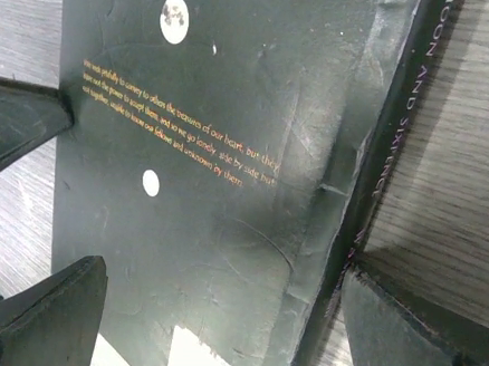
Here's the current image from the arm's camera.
Along the tool's pointing axis, how far past the tip is the black book? (in millimetres) Roughly is fine. -> 42 millimeters.
How far to the left or right of where the gripper is pointing is the black book? (in millimetres) Roughly is fine. -> Right: 10 millimeters.
